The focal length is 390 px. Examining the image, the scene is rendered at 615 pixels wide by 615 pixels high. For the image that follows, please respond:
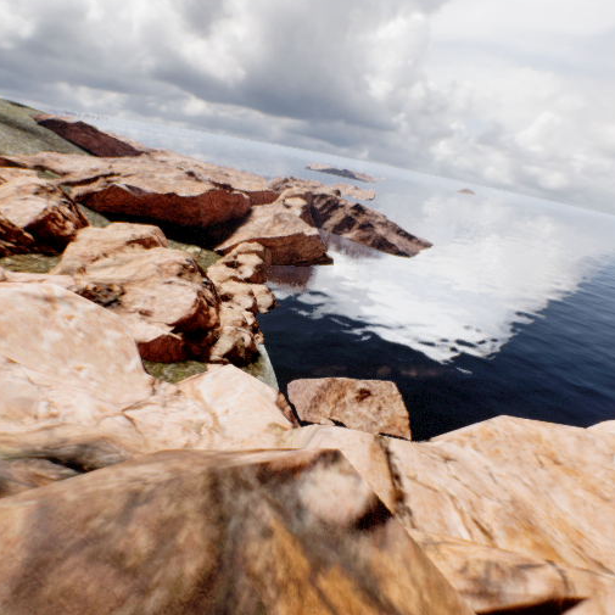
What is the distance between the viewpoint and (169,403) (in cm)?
1267

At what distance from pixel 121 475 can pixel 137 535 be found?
111 centimetres

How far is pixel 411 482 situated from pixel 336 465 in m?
4.99

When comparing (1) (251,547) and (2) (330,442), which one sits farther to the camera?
(2) (330,442)

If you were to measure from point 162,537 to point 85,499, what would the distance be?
0.93 m

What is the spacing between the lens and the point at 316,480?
4618 millimetres

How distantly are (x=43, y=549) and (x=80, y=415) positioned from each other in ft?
25.5

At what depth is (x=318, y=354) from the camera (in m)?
53.5

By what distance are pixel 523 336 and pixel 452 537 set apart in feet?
250

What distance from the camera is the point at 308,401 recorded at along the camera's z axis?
140ft

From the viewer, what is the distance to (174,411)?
1226 cm

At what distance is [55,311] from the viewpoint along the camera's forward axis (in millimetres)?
13844

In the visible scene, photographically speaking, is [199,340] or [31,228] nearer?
[199,340]

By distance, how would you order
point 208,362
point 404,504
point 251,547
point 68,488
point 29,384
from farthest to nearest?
1. point 208,362
2. point 29,384
3. point 404,504
4. point 68,488
5. point 251,547

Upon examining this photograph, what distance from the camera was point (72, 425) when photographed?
30.3 feet

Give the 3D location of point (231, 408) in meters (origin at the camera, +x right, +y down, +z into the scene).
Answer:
(-2.66, 3.56, 13.23)

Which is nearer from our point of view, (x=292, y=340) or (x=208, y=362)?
(x=208, y=362)

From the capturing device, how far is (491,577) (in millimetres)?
5934

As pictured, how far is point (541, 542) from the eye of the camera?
844 centimetres

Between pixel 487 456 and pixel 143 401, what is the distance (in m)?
11.3

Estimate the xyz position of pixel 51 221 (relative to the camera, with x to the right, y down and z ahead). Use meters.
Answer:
(-33.98, -11.28, 49.85)

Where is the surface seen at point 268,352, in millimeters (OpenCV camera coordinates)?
(-5368, 6185, 51362)

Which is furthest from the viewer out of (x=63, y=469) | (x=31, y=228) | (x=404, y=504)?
(x=31, y=228)
